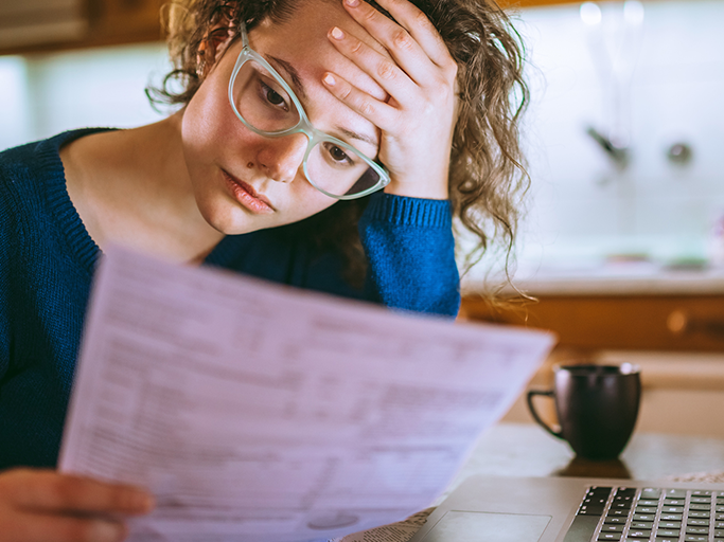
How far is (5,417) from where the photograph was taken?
81cm

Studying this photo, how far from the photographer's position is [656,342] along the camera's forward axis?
1.99 m

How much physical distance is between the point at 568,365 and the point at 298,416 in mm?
578

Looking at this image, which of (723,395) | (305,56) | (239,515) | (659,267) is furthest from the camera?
(659,267)

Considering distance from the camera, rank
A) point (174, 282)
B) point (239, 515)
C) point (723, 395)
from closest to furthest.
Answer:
point (174, 282) < point (239, 515) < point (723, 395)

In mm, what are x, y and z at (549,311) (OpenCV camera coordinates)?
(495, 108, 2090)

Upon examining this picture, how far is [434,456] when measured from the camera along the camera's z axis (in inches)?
17.1

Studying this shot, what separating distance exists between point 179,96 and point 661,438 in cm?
74

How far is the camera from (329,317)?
14.1 inches

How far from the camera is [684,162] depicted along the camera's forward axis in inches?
98.8

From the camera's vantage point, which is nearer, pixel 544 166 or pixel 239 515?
pixel 239 515

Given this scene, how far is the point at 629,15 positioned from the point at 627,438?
2.01 meters

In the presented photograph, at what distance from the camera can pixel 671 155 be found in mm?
2488

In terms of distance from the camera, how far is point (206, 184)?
810 mm

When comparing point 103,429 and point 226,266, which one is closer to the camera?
point 103,429

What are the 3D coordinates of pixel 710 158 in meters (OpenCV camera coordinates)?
(1.11, -0.36, 2.49)

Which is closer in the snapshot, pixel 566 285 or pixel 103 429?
pixel 103 429

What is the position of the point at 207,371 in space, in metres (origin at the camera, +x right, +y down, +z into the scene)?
(-0.07, 0.05, 0.37)

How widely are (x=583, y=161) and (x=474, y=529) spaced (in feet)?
7.21

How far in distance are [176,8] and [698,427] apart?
4.99ft

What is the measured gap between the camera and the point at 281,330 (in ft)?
1.19

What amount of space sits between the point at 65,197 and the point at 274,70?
0.87 ft

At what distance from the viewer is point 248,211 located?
803 millimetres
